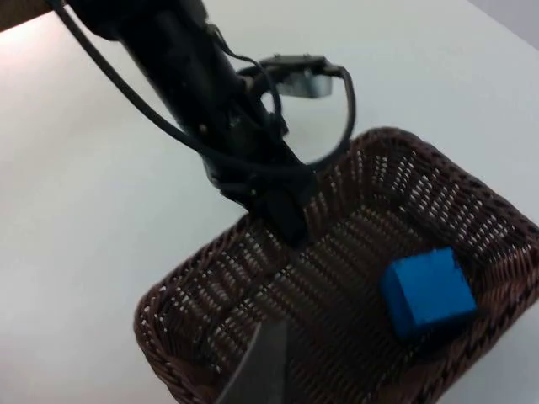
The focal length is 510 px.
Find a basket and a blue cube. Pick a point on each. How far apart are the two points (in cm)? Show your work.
Basket: at (393, 201), depth ≈ 50.2 cm
Blue cube: at (425, 289), depth ≈ 40.3 cm
Gap across the image ≈ 7.2 cm
Depth gap = 50.2 − 40.3 = 9.9 cm
Straight-line distance = √(gap across the image² + depth gap²) = √(7.2² + 9.9²) = 12.2 cm
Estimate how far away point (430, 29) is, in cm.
65.9
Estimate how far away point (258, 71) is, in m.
0.38
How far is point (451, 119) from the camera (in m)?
0.58
